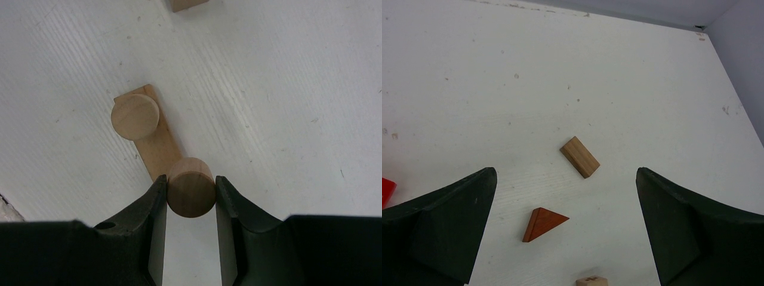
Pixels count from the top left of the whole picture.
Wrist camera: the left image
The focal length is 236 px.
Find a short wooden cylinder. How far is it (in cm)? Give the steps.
Position in the image: (135, 117)
Edges: (111, 117), (159, 117)
Size in the image = 159 - 111 = 48 px
Actual size ≈ 3.0 cm
Distance = focal length * actual size / size in the image = 236 * 3.0 / 48 = 14.8 cm
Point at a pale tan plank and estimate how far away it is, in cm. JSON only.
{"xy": [156, 146], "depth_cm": 18.0}
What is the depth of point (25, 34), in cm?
16.7
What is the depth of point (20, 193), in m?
0.193
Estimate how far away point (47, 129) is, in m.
0.183
